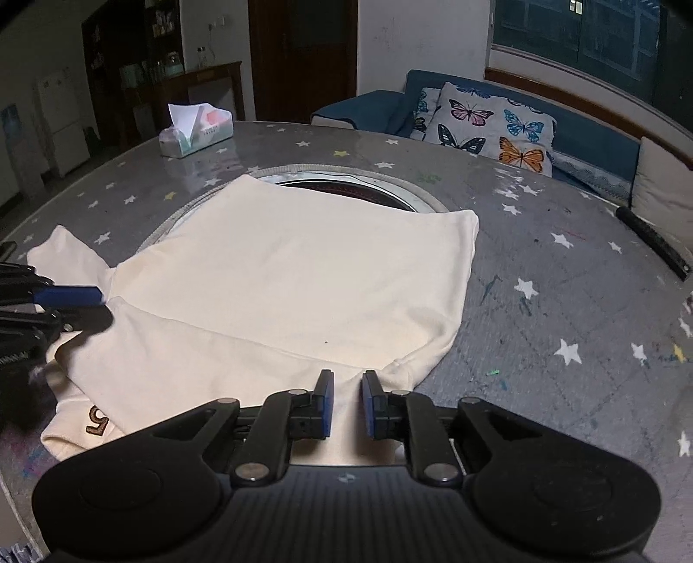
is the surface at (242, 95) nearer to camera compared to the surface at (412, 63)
no
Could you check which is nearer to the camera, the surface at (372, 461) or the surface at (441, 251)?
the surface at (372, 461)
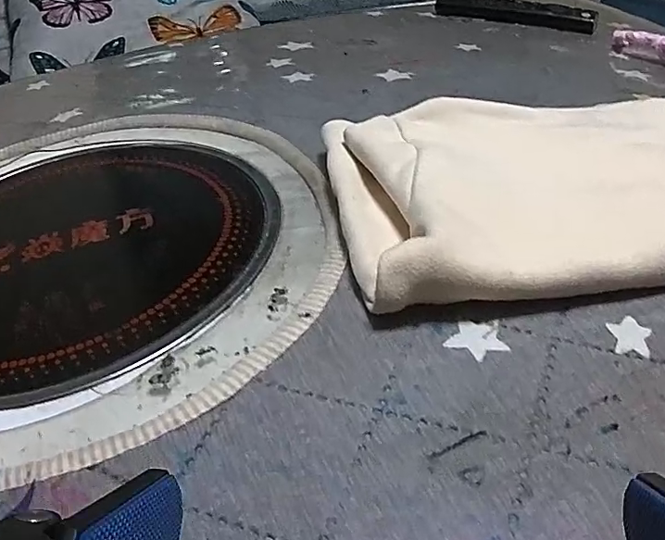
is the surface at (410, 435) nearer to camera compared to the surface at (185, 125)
yes
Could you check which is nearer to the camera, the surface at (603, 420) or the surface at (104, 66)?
the surface at (603, 420)
